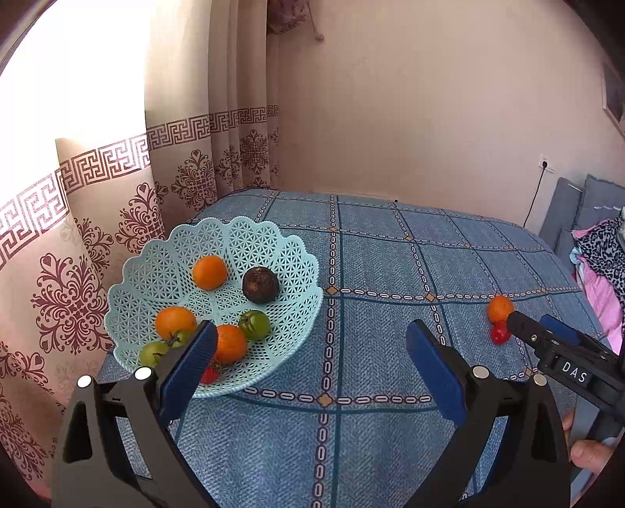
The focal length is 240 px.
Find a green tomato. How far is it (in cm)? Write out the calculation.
Position in the image: (254, 323)
Edges: (245, 312), (265, 337)
Apparent size = √((265 − 245)² + (337 − 312)²) = 32 px
Real size ≈ 2.8 cm
Depth = focal length × real size ÷ apparent size = 240 × 2.8 ÷ 32 = 21.0 cm
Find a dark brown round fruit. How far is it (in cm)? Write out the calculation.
Position in the image: (261, 286)
Edges: (260, 266), (260, 303)
Apparent size = 303 − 266 = 37 px
Real size ≈ 3.8 cm
Depth = focal length × real size ÷ apparent size = 240 × 3.8 ÷ 37 = 24.6 cm
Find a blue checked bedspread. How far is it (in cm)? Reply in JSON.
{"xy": [346, 426], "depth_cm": 15.5}
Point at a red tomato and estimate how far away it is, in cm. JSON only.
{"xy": [500, 334], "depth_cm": 20.4}
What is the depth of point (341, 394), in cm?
17.9
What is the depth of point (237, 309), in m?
0.243
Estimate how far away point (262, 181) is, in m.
0.752
